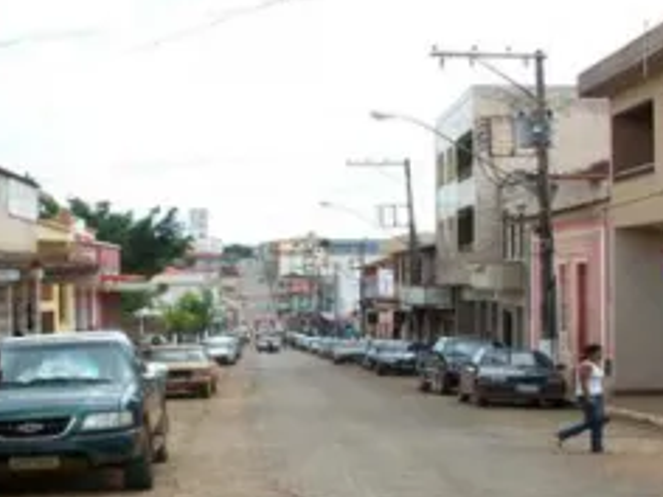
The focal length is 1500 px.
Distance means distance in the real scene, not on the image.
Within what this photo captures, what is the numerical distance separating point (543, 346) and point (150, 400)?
77.2ft

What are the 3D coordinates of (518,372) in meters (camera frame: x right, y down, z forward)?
(3.86, 2.56, 30.98)

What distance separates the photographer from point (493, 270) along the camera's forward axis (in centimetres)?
5097

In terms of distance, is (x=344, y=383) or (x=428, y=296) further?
(x=428, y=296)

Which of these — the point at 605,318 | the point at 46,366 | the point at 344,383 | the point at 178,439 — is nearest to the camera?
the point at 46,366

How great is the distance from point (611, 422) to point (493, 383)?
479cm

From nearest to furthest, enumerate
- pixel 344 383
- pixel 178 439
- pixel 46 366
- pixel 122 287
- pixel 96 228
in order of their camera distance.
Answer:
pixel 46 366
pixel 178 439
pixel 344 383
pixel 122 287
pixel 96 228

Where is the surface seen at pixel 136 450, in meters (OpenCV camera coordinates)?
(-1.84, 1.90, 13.96)

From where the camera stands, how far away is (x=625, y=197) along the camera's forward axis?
33.8m

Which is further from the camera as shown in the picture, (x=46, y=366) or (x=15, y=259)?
(x=15, y=259)

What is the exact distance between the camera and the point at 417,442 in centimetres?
2063

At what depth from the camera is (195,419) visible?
26536 mm

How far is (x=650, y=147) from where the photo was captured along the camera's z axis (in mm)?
34050

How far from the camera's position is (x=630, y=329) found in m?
34.7

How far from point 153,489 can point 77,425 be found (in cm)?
116

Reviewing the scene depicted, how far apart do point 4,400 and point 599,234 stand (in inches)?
996

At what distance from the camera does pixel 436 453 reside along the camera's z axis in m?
18.7

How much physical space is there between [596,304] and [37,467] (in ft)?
86.2

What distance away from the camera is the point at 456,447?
19688mm

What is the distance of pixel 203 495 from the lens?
13926mm

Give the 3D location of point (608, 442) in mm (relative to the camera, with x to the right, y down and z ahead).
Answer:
(3961, 2779, 21443)

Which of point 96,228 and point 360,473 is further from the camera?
point 96,228

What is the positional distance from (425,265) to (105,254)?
24.5 m
